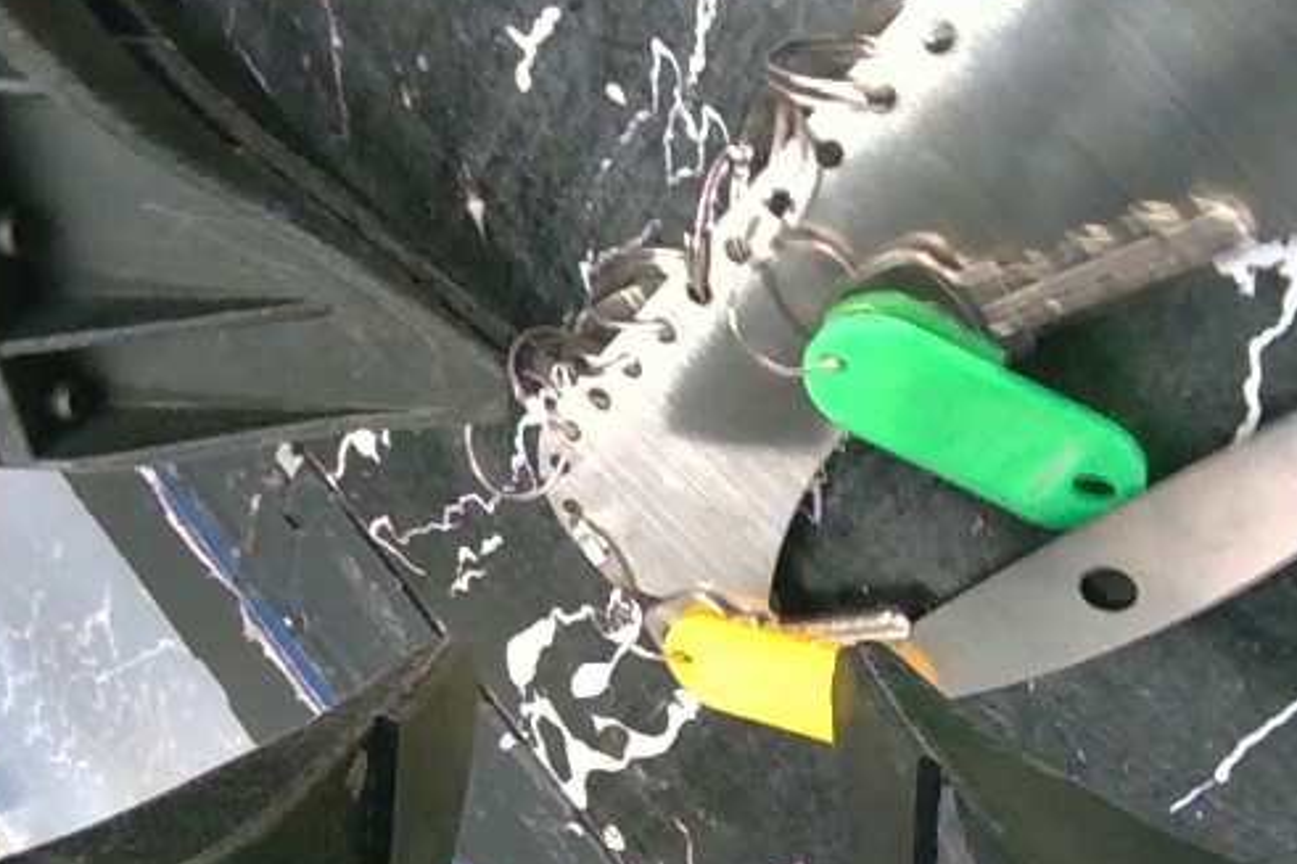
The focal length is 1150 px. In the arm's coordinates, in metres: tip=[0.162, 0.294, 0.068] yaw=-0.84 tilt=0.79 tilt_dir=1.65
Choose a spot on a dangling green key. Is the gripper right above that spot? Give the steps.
Dangling green key: at (912, 384)
Where the gripper would land: (862, 526)
Gap right in the picture ≈ 0.013 m
Gap up in the picture ≈ 0.029 m
Picture right, in the arm's axes = (cos(yaw), sin(yaw)) = (cos(-0.84), sin(-0.84)) = (0.667, -0.745)
Picture up, in the arm's axes = (-sin(yaw), cos(yaw)) = (0.745, 0.667)
Move = gap right × picture right + gap up × picture up = 0.013 × (0.667, -0.745) + 0.029 × (0.745, 0.667) = (0.030, 0.010) m
Target = tip + move = (0.162, 0.294) + (0.030, 0.010) = (0.192, 0.304) m
Distance to move = √(0.030² + 0.010²) = 0.032 m
Lined up (within 0.02 m)? 0.032 ≥ 0.02, so no
